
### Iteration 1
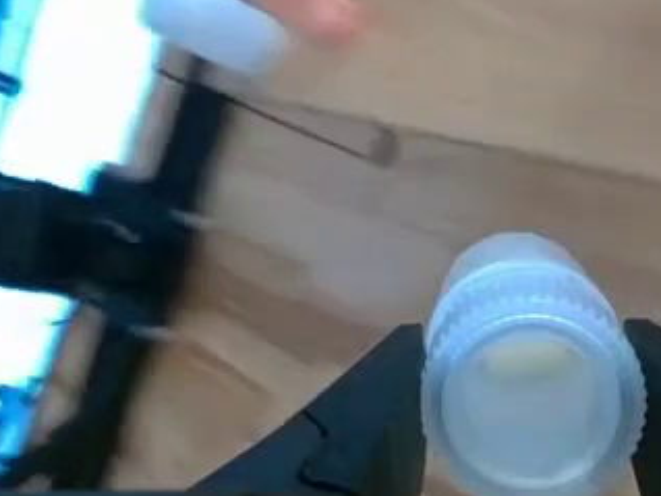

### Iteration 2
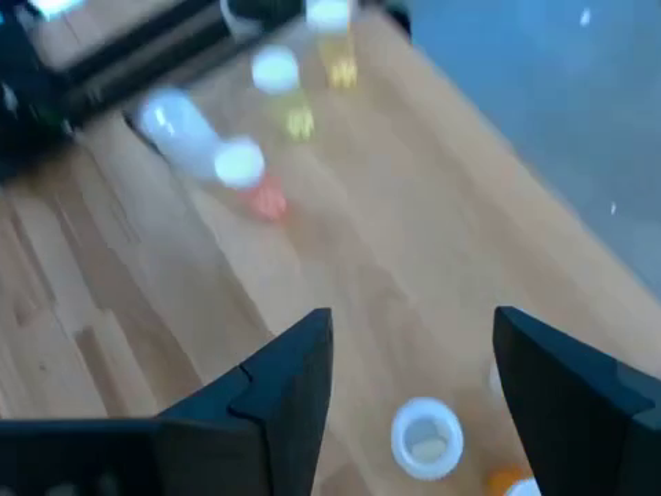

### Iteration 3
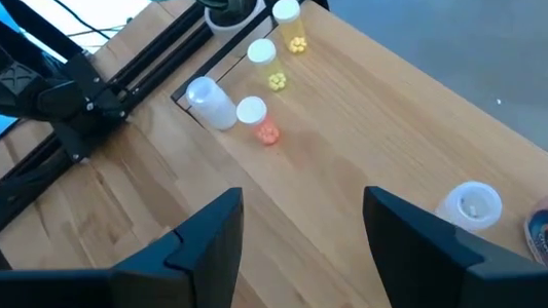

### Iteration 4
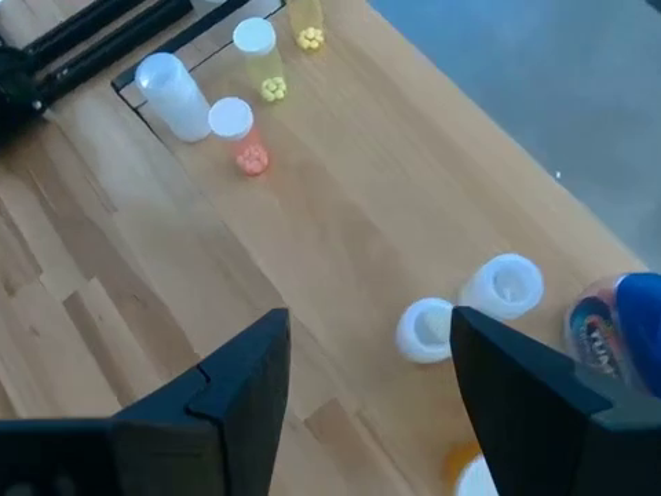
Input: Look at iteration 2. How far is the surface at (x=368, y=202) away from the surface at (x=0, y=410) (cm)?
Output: approximately 41.9 centimetres
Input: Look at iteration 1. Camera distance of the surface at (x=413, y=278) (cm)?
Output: approximately 45.4 centimetres
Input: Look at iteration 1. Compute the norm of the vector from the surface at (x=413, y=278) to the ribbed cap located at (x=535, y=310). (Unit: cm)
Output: approximately 37.5 centimetres
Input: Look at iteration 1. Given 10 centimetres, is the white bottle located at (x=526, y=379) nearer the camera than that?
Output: yes
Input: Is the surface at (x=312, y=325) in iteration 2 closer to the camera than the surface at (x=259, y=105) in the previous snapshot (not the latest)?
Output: yes
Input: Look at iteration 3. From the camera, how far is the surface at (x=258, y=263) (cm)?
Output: approximately 46.0 centimetres
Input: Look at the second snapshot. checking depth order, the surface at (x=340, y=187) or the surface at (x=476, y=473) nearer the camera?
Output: the surface at (x=476, y=473)
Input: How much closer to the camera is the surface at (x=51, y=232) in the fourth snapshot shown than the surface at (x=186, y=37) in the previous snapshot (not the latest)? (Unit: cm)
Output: 12.2 centimetres
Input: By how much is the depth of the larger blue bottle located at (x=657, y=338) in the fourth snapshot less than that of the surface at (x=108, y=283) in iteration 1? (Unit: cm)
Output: 43.7 centimetres
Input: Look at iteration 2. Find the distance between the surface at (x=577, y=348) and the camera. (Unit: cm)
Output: approximately 7.6 centimetres
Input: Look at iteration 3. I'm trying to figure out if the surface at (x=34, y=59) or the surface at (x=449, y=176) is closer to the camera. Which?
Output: the surface at (x=449, y=176)
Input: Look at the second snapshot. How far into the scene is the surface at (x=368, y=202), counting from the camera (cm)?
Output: approximately 29.2 centimetres
